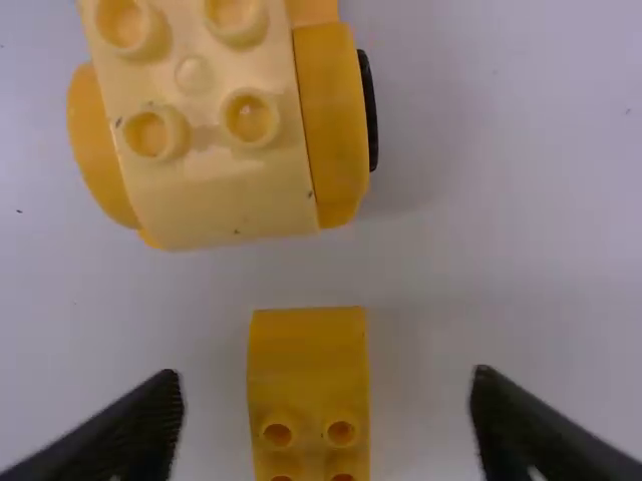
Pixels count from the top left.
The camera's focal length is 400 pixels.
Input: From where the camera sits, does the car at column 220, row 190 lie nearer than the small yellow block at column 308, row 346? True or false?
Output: True.
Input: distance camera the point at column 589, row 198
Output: 104 mm.
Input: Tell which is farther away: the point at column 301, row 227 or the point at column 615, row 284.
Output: The point at column 615, row 284.
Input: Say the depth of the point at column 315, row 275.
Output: 110 mm.
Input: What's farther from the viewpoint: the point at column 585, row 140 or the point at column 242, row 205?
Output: The point at column 585, row 140.
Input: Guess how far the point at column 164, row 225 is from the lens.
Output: 70 mm.
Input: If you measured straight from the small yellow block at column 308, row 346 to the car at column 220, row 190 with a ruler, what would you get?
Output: 50 mm.
